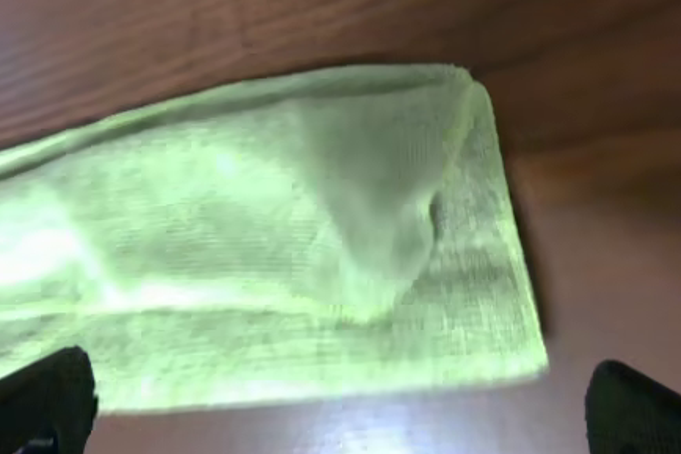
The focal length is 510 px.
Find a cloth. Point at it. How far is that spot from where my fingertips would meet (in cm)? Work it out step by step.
Where the fingertips would meet: at (336, 395), depth: about 9.5 cm
Cloth: at (250, 236), depth: about 17.7 cm
Ahead = object depth - fingertip depth = 17.7 - 9.5 = 8.2 cm
Right of the fingertips: about -3.0 cm
Down from the fingertips: about -2.5 cm
Straight-line distance = sqrt(ahead^2 + right^2 + down^2) = sqrt(8.2^2 + (-3.0)^2 + (-2.5)^2) = 9.1 cm
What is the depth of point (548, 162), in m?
0.160
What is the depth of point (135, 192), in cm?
18.3
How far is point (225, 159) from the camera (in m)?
0.169
